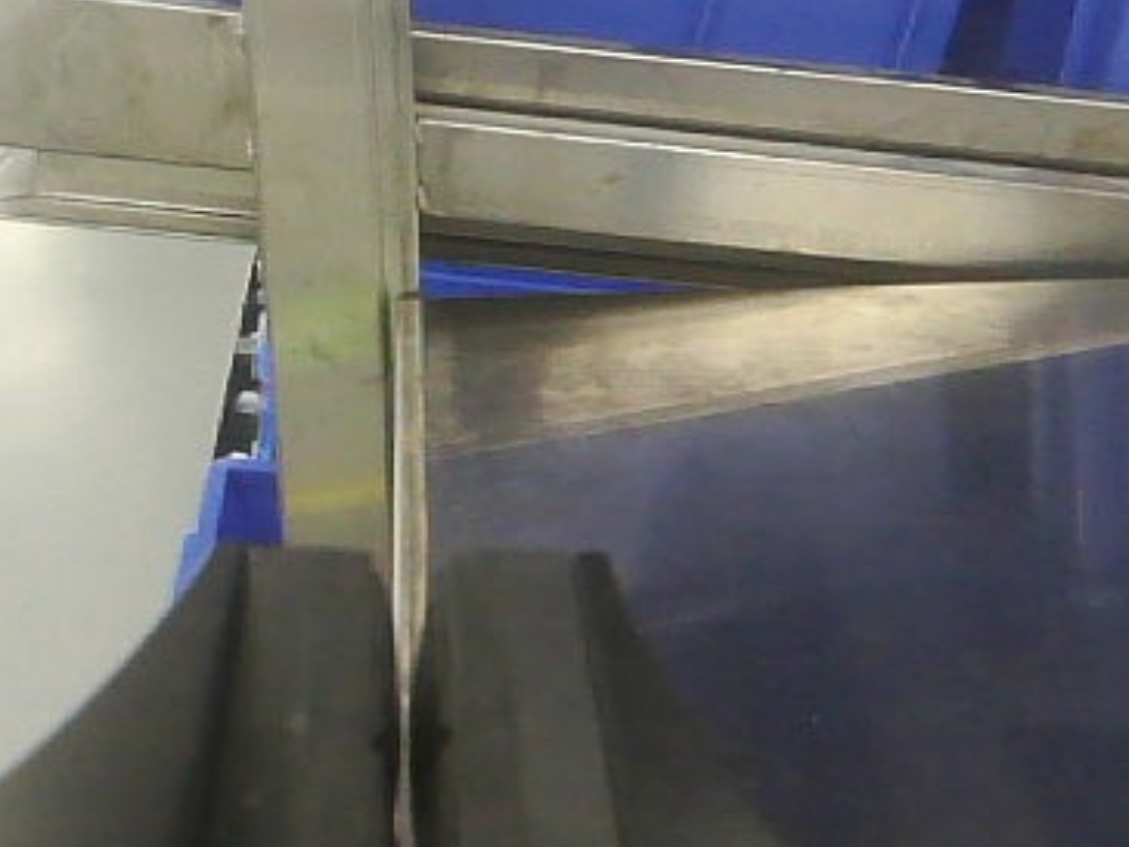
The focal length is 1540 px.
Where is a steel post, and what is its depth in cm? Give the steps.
Position in the image: (327, 88)
Endpoints: (260, 200), (415, 194)
Size in the image = sqrt((415 - 260)^2 + (200 - 194)^2) = 155 px
Actual size ≈ 6.0 cm
Depth = focal length * actual size / size in the image = 1540 * 6.0 / 155 = 59.6 cm
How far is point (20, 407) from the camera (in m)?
2.169
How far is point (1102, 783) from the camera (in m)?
0.323
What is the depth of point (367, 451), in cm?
63.1
